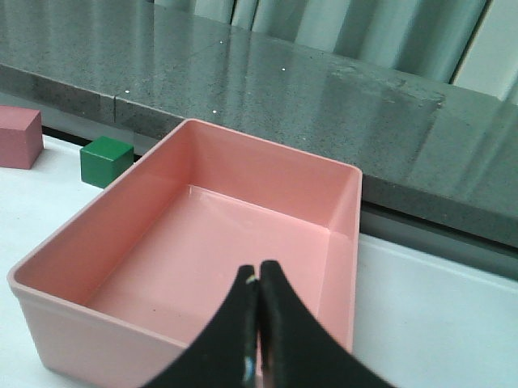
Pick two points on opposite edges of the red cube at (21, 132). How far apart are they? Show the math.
Physical size ≈ 8.0 cm
Edges: (21, 107), (21, 167)
Apparent size = 167 - 107 = 60 px
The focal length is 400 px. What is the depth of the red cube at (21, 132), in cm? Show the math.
Distance from the camera = focal length * physical size / apparent size = 400 * 8.0 / 60 = 53.3 cm
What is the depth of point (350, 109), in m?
0.716
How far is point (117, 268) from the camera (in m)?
0.413
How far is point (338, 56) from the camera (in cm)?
102.4
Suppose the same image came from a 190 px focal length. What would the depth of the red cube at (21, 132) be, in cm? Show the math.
Distance from the camera = focal length * physical size / apparent size = 190 * 8.0 / 60 = 25.3 cm
